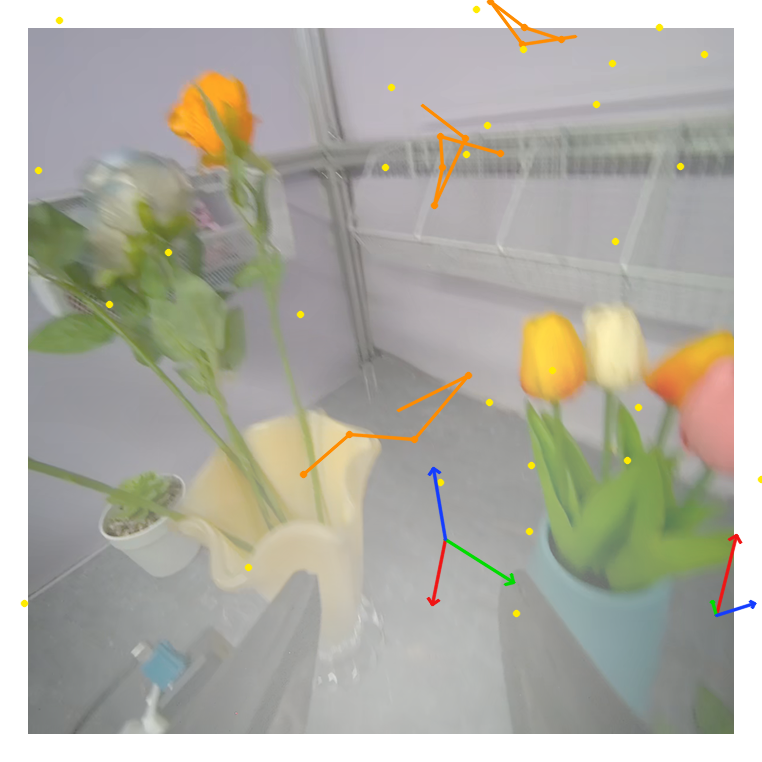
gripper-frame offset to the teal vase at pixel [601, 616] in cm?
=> right: 10.2, down: 11.0, forward: 7.0
